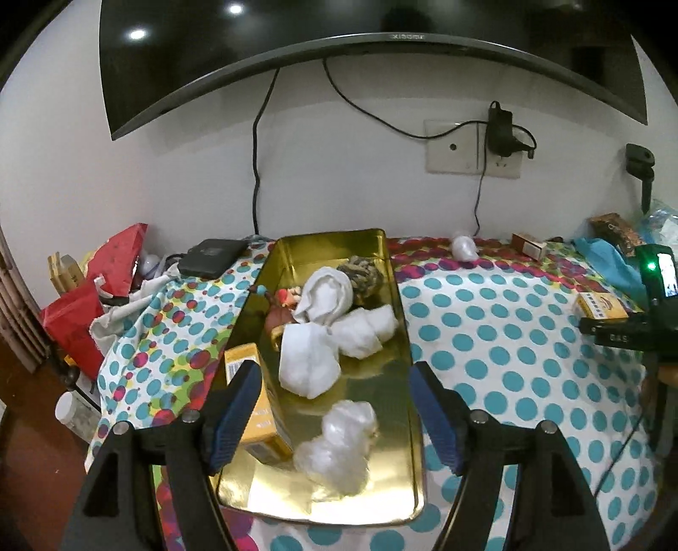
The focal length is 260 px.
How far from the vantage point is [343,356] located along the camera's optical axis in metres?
0.25

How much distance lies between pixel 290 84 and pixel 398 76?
157mm

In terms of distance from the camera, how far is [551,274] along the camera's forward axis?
0.967 feet

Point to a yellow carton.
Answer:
(254, 417)

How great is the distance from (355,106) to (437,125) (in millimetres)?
122

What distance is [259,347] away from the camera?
0.27 meters

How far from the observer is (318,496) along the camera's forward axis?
14.6 centimetres

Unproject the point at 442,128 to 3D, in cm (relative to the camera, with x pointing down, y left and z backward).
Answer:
(-23.8, -15.8, -30.0)

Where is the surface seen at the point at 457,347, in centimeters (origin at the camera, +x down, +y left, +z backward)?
(5.6, -12.4, -23.8)

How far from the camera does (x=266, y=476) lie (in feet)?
0.53

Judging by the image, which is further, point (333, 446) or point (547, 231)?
point (547, 231)

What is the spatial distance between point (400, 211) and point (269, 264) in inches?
8.94

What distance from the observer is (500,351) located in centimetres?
22.2

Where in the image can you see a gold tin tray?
[403, 339]

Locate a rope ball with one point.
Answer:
[361,271]

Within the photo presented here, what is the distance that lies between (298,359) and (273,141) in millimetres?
336

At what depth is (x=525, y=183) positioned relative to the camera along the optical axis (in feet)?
1.06

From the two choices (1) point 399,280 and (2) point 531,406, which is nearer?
(2) point 531,406

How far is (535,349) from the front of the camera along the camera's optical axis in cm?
21.1

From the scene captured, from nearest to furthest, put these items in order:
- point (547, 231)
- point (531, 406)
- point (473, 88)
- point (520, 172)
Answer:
1. point (531, 406)
2. point (473, 88)
3. point (520, 172)
4. point (547, 231)
